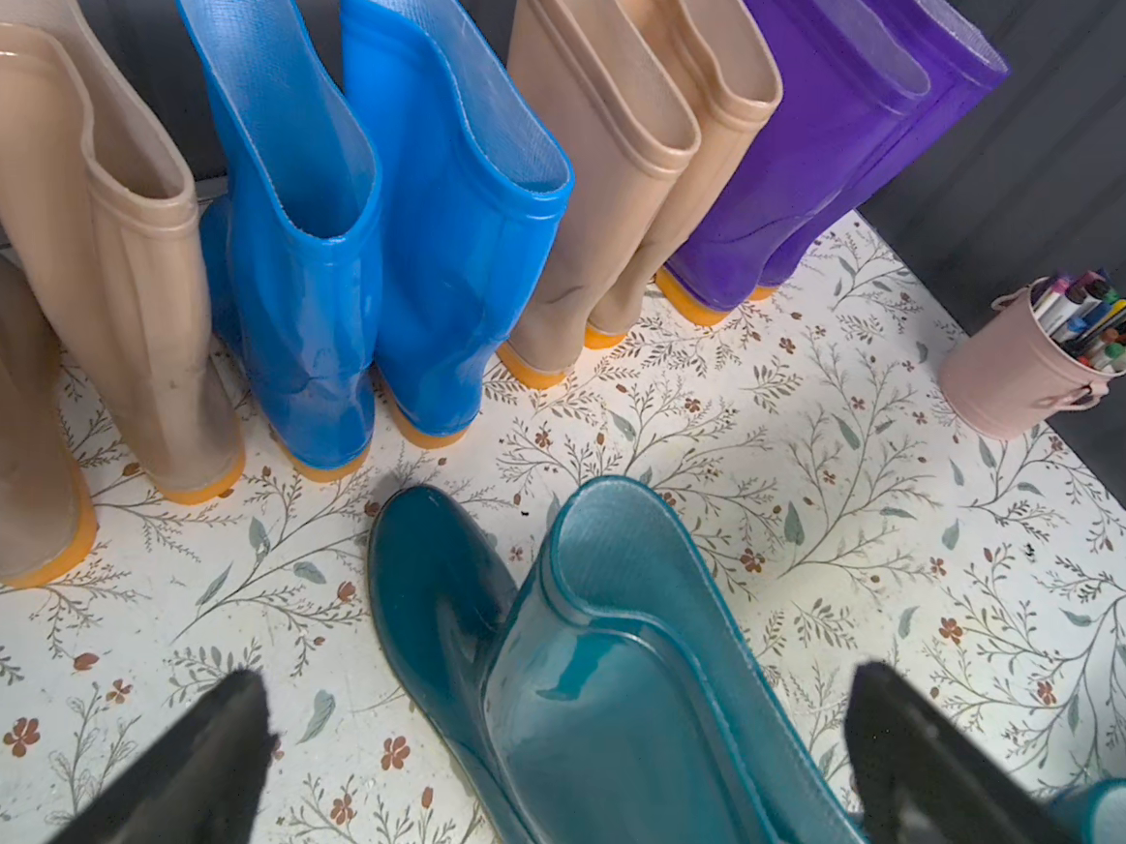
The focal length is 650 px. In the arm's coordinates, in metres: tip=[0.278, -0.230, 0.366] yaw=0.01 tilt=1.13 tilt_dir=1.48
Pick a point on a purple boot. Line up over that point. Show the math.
Purple boot: at (854, 80)
Spot straight below the gripper: (418, 812)
Error right in the picture ≈ 0.207 m
Error up in the picture ≈ 0.337 m
Picture right, in the arm's axes = (cos(yaw), sin(yaw)) = (cos(0.01), sin(0.01)) = (1.000, 0.010)
Picture up, in the arm's axes = (-sin(yaw), cos(yaw)) = (-0.010, 1.000)
Move = error right × picture right + error up × picture up = 0.207 × (1.000, 0.010) + 0.337 × (-0.010, 1.000) = (0.204, 0.339) m
Target = tip + move = (0.278, -0.230) + (0.204, 0.339) = (0.482, 0.109) m
Length of the move = √(0.204² + 0.339²) = 0.396 m
Lined up before moving (within 0.02 m)? 0.396 ≥ 0.02, so no
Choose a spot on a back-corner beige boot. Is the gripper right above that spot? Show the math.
Back-corner beige boot: at (92, 162)
Spot straight below the gripper: (418, 812)
Error right in the picture ≈ -0.147 m
Error up in the picture ≈ 0.160 m
Picture right, in the arm's axes = (cos(yaw), sin(yaw)) = (cos(0.01), sin(0.01)) = (1.000, 0.010)
Picture up, in the arm's axes = (-sin(yaw), cos(yaw)) = (-0.010, 1.000)
Move = error right × picture right + error up × picture up = -0.147 × (1.000, 0.010) + 0.160 × (-0.010, 1.000) = (-0.149, 0.159) m
Target = tip + move = (0.278, -0.230) + (-0.149, 0.159) = (0.129, -0.071) m
Length of the move = √((-0.149)² + 0.159²) = 0.218 m
Lined up (within 0.02 m)? 0.218 ≥ 0.02, so no
